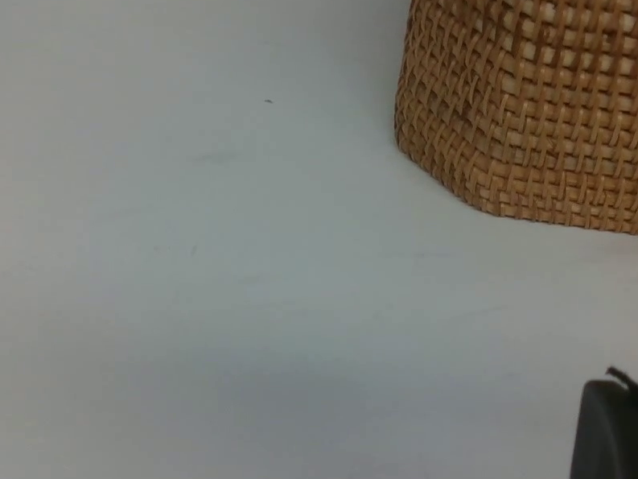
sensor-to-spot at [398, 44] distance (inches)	15.4
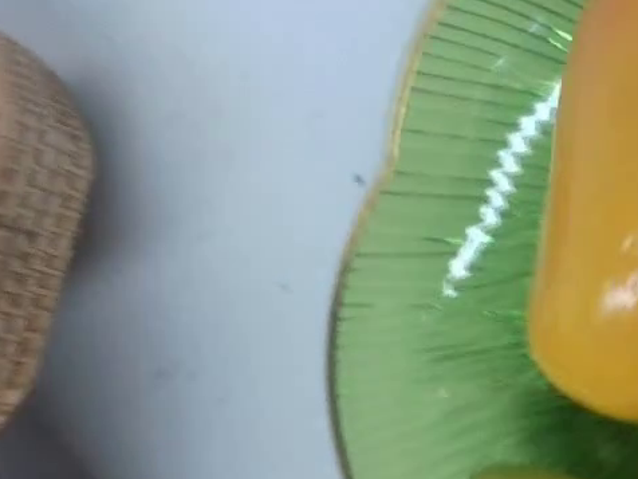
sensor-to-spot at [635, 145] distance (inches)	8.0
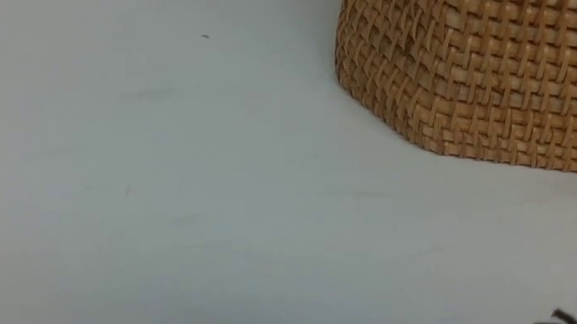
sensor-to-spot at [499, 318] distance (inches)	9.6
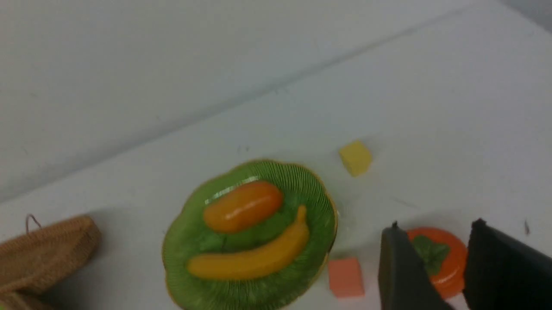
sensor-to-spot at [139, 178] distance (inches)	28.4
